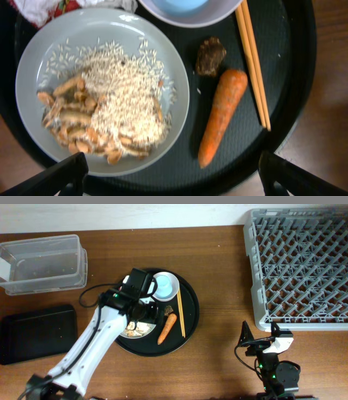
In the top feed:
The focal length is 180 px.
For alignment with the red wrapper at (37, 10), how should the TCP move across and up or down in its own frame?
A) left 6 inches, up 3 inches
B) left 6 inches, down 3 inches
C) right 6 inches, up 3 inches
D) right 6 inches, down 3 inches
A
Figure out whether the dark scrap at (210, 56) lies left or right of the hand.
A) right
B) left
A
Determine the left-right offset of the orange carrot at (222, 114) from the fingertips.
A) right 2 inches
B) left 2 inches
A
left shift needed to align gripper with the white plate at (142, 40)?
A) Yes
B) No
A
